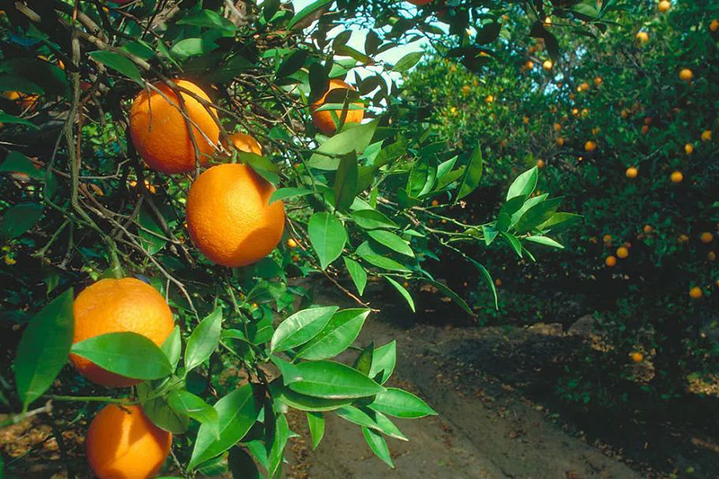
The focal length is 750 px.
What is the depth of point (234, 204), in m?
0.66
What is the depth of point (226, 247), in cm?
67.9
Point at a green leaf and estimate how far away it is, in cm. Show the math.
Position in the image: (44, 348)
Opposite edges: (22, 407), (70, 288)
Span in the image = sqrt((70 - 22)^2 + (407 - 288)^2) = 128 px
Physical span: about 8.2 cm
Depth = focal length * physical span / span in the image = 750 * 8.2 / 128 = 48.0 cm
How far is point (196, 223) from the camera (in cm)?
67.9
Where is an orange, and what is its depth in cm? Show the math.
Position in the image: (119, 318)
Opposite edges: (75, 367), (150, 286)
Span in the image = sqrt((150 - 75)^2 + (367 - 286)^2) = 110 px
Physical span: about 9.0 cm
Depth = focal length * physical span / span in the image = 750 * 9.0 / 110 = 61.4 cm
